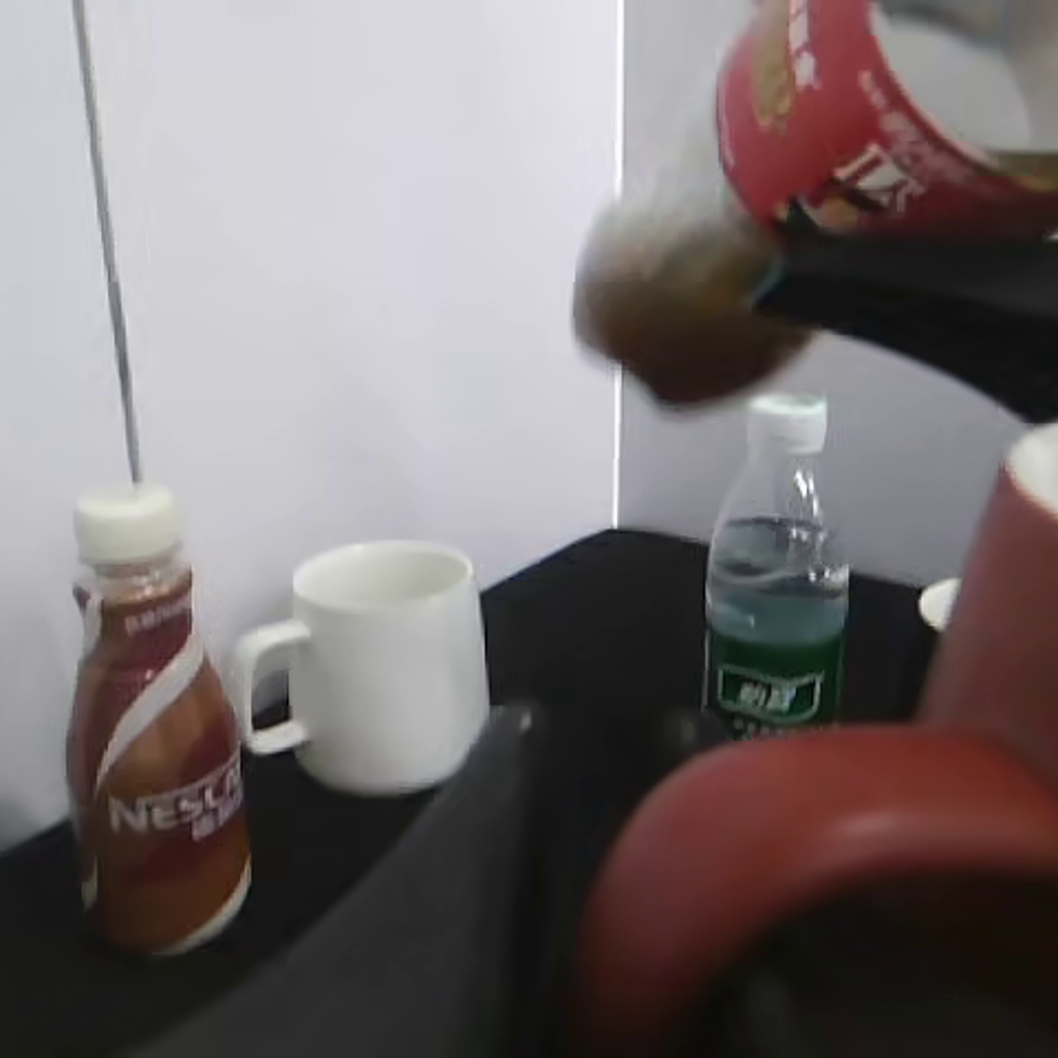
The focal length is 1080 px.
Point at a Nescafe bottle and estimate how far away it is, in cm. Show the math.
Position in the image: (153, 730)
Endpoints: (127, 491), (172, 952)
Apparent size = √((172 - 127)² + (952 - 491)²) = 463 px
True size ≈ 16.1 cm
Distance from the camera = focal length · true size / apparent size = 1080 · 16.1 / 463 = 37.6 cm
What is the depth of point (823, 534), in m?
0.465
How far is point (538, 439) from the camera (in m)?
0.732
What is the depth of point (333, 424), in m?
0.569
